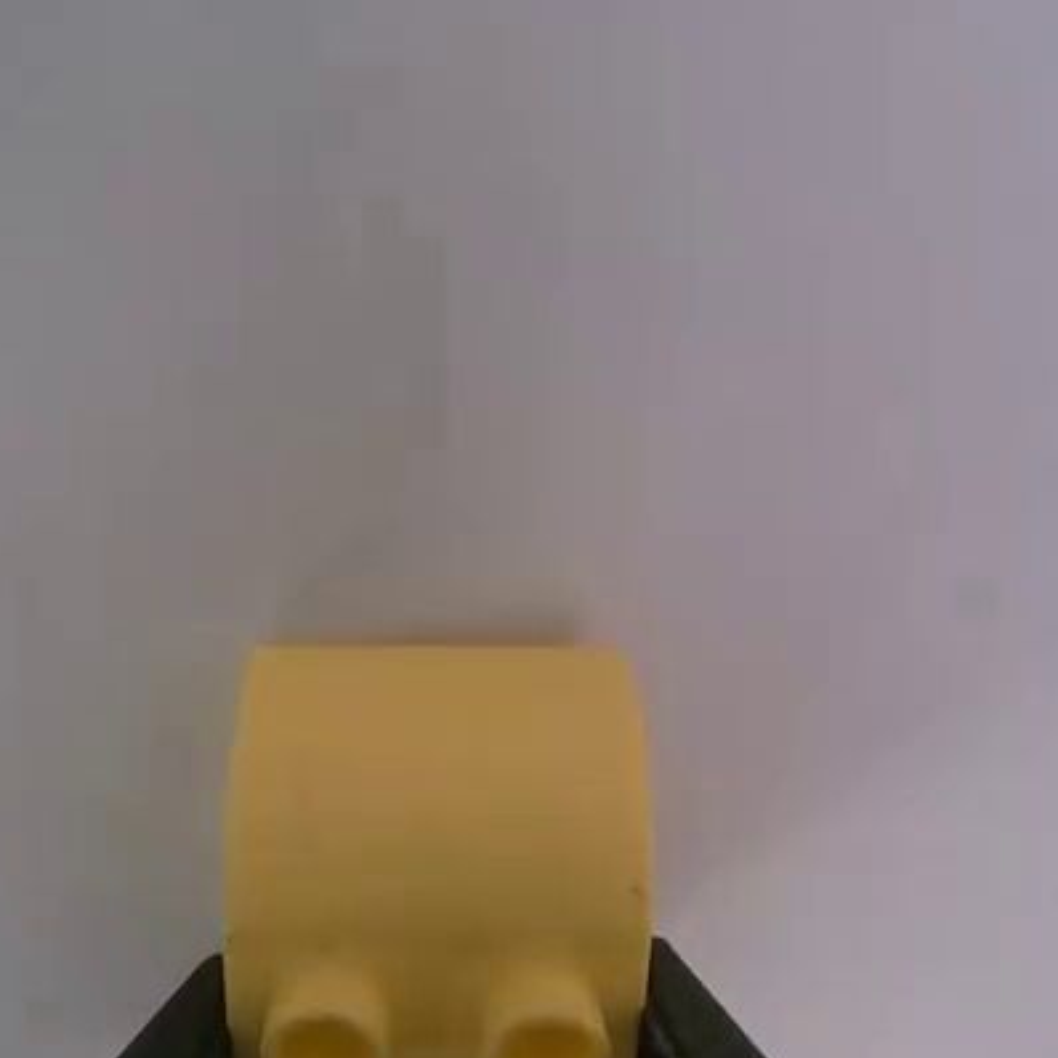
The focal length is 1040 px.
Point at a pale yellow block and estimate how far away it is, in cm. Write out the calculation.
Pixel: (437, 873)
Endpoints: (227, 952), (647, 952)
Apparent size = 647 - 227 = 420 px
True size ~ 3.1 cm
Distance = focal length * true size / apparent size = 1040 * 3.1 / 420 = 7.7 cm
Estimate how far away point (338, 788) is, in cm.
7.8
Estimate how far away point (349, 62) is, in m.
0.07
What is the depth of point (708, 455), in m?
0.09
